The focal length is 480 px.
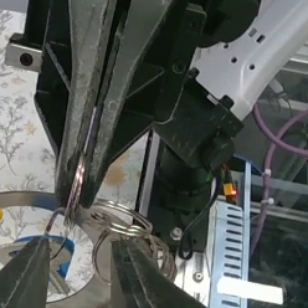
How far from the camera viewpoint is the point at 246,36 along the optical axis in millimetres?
477

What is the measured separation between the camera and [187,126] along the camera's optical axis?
0.484 m

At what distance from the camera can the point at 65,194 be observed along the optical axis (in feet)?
0.467

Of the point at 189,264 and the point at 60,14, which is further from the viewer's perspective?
the point at 189,264

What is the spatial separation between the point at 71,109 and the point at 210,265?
426mm

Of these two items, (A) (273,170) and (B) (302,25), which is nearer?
(B) (302,25)

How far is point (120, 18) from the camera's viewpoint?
0.162 meters

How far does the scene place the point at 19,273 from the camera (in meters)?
0.104

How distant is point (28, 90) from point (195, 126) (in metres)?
0.287

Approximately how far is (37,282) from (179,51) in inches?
5.00

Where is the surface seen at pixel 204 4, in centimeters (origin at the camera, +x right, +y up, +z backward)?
(2.0, 6.1, -20.6)

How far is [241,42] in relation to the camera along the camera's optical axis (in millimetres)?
479

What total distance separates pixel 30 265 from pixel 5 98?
571 mm

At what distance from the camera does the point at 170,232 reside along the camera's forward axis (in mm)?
543

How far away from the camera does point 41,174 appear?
1.898 feet

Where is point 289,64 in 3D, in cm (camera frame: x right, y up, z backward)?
(20.2, 13.4, -77.2)

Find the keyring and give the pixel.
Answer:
(117, 220)

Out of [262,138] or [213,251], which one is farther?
[262,138]
